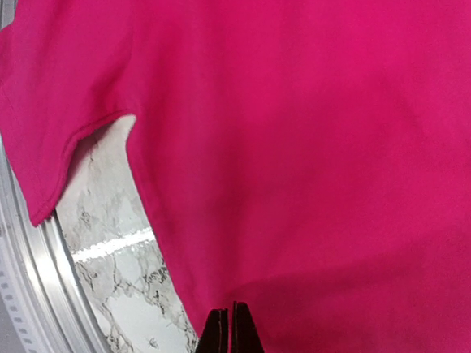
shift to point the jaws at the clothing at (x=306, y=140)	Right: 3.1cm; up: 5.8cm.
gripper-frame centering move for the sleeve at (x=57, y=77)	Left: 9.5cm; up: 8.1cm.
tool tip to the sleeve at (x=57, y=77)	15.4cm.
